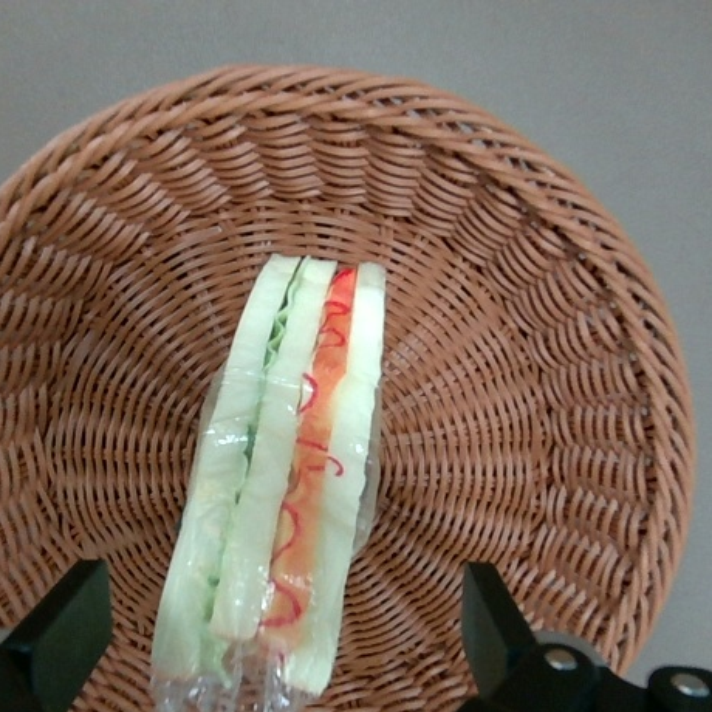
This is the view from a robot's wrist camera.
Operator: In your own frame, how far and which ways do you need to move to touch the sandwich @ column 284, row 496? Round it. Say it as you would aloud.
Robot: Zero centimetres left, then two centimetres up, then one centimetre forward.
